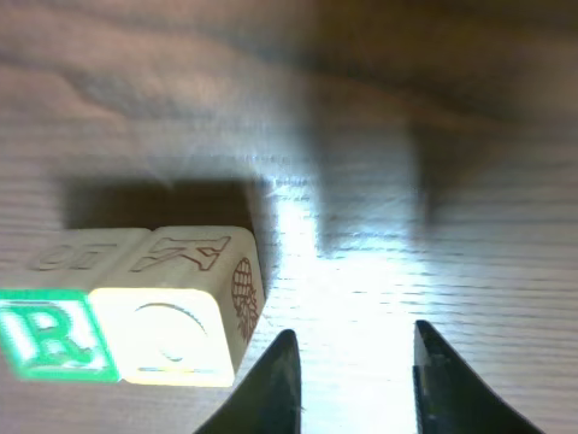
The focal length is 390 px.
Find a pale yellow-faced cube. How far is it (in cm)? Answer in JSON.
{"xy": [177, 301], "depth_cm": 8.8}
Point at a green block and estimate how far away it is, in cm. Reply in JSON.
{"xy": [41, 320], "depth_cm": 9.4}
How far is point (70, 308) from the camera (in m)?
0.091
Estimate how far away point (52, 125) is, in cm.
10.4
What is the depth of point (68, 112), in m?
0.102
